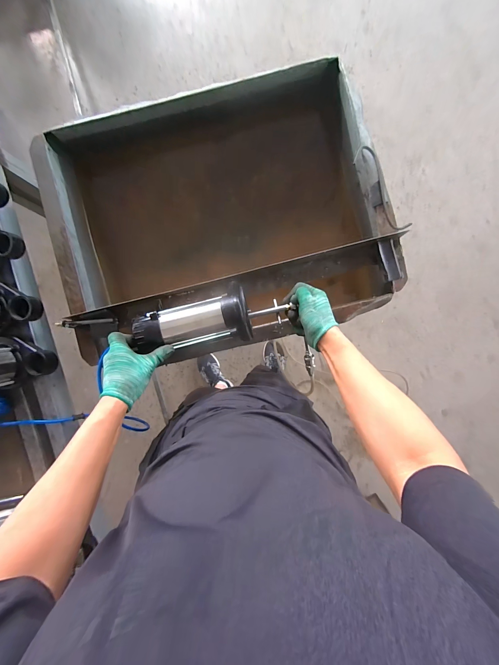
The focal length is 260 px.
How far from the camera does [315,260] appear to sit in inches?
22.06

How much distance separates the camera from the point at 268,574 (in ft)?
0.561

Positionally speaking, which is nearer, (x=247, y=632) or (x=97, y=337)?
(x=247, y=632)

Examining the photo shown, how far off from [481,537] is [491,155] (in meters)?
1.938

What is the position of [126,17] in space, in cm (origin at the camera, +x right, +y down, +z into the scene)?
(-66.2, -170.2, 138.7)

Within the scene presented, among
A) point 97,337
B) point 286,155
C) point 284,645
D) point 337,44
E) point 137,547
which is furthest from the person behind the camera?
point 337,44

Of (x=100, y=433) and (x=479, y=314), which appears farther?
(x=479, y=314)

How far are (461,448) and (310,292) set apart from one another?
1.593 m

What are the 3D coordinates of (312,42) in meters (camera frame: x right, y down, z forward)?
(0.339, -1.564, 1.385)

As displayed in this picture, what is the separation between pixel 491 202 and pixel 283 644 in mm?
1997

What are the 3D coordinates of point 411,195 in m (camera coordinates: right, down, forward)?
(0.856, -0.726, 1.357)

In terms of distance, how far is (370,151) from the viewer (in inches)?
22.65

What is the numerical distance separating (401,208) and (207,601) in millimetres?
1661

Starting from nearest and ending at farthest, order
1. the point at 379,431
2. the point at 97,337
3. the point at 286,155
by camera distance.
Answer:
the point at 379,431 → the point at 97,337 → the point at 286,155

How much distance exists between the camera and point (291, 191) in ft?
2.526

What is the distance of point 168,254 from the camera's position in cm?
73.5

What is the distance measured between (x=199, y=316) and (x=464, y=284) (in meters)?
1.546

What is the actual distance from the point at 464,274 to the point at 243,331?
1.497 m

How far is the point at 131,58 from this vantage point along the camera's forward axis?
4.596ft

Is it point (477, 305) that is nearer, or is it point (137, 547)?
point (137, 547)

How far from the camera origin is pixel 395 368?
1432mm

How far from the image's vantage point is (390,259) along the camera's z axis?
565 millimetres

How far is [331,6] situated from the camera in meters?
1.378
